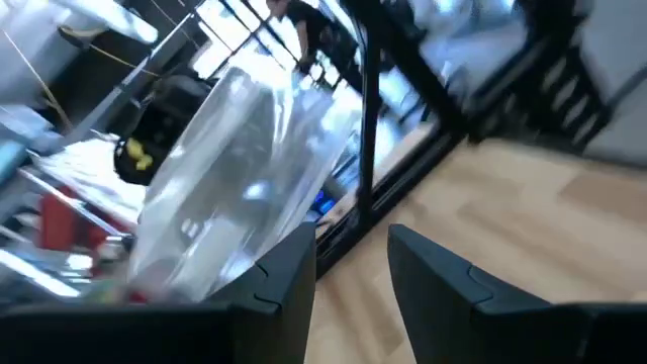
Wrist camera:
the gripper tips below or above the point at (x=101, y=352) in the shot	Above
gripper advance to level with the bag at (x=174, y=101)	207 millimeters
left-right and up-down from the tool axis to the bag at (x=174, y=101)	Left: 149 millimeters, up: 25 millimeters
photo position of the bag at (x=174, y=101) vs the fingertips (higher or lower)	Higher
